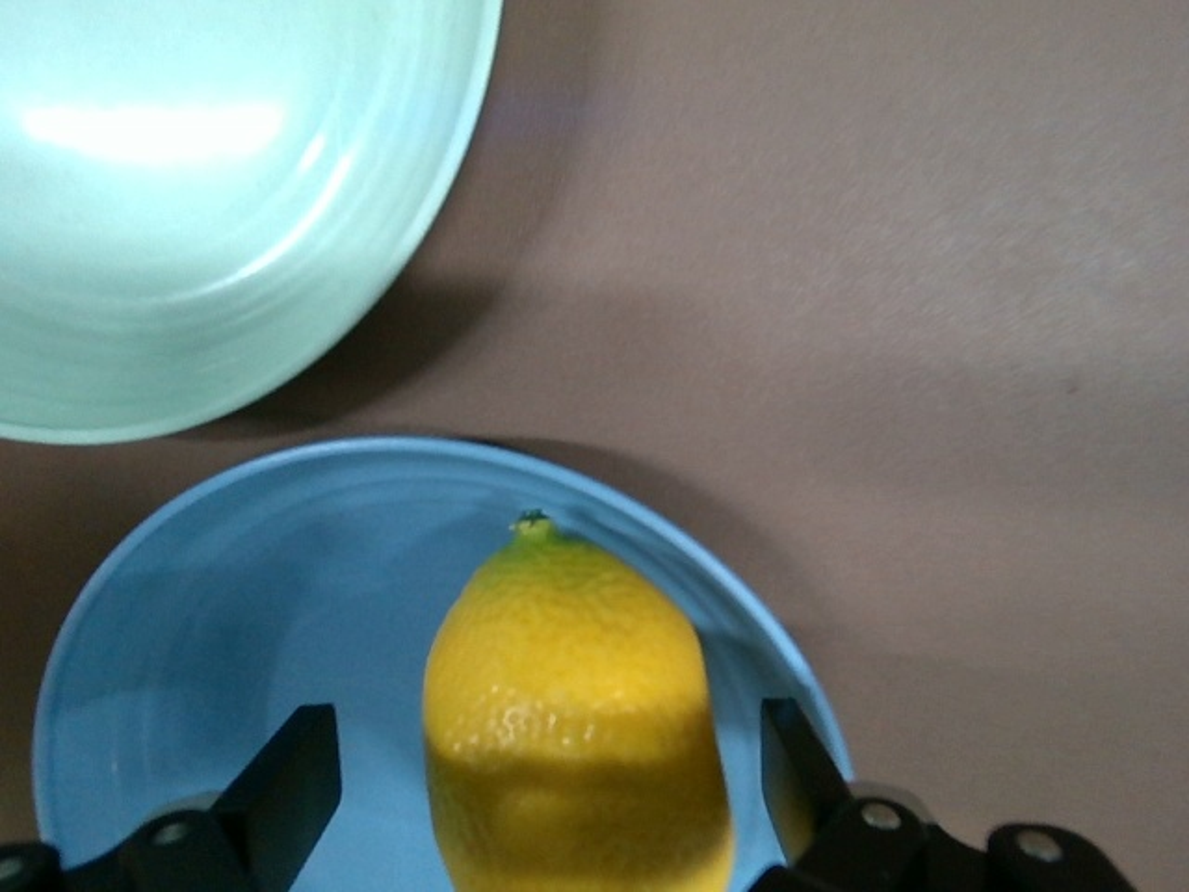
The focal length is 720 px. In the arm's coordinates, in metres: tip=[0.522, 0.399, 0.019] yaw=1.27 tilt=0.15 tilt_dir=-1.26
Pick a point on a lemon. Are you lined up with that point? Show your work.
Lemon: at (578, 716)
Where the gripper would land: (551, 710)
Gap right in the picture ≈ 0.011 m
Gap up in the picture ≈ 0.020 m
Picture right, in the arm's axes = (cos(yaw), sin(yaw)) = (cos(1.27), sin(1.27)) = (0.296, 0.955)
Picture up, in the arm's axes = (-sin(yaw), cos(yaw)) = (-0.955, 0.296)
Move = gap right × picture right + gap up × picture up = 0.011 × (0.296, 0.955) + 0.020 × (-0.955, 0.296) = (-0.016, 0.016) m
New position = tip + move = (0.522, 0.399) + (-0.016, 0.016) = (0.506, 0.415) m
Distance to move = √((-0.016)² + 0.016²) = 0.023 m
Lined up (within 0.02 m)? 0.023 ≥ 0.02, so no
